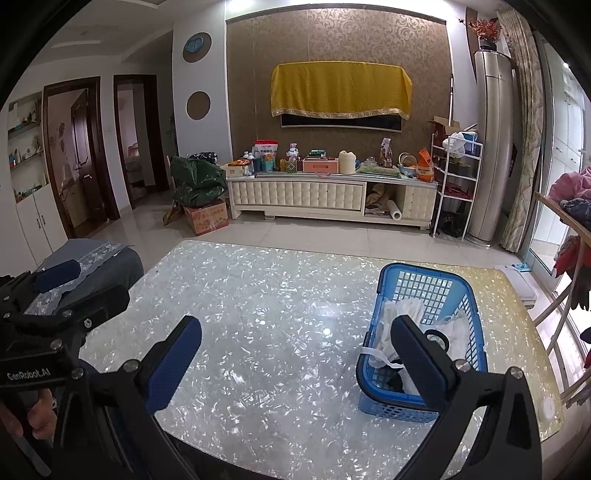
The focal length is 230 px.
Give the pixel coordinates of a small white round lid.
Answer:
[547, 408]

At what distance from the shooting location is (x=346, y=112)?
1.518m

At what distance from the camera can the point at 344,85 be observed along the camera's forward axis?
1403 millimetres

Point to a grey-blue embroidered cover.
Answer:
[100,259]

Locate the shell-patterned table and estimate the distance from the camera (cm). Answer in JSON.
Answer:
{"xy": [277, 295], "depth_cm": 50.8}

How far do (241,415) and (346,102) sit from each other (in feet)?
6.293

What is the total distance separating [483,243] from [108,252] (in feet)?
8.020

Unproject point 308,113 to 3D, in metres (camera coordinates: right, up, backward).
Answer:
(0.089, 1.103, -1.584)

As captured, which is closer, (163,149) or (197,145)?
(197,145)

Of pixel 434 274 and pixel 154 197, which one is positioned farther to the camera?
pixel 154 197

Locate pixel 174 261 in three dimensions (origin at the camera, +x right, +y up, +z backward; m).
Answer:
(-0.383, -0.033, -0.635)

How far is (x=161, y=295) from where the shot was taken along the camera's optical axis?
0.505 metres

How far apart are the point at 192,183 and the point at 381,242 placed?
1.547 meters

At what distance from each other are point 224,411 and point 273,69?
218.1 cm

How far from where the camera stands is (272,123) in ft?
5.742

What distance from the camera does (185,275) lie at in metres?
0.578

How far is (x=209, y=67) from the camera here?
4.963 feet

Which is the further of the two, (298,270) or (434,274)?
(298,270)

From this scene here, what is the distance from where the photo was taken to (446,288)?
34.5 centimetres

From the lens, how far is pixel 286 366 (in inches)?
13.88

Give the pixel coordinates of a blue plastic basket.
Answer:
(395, 406)
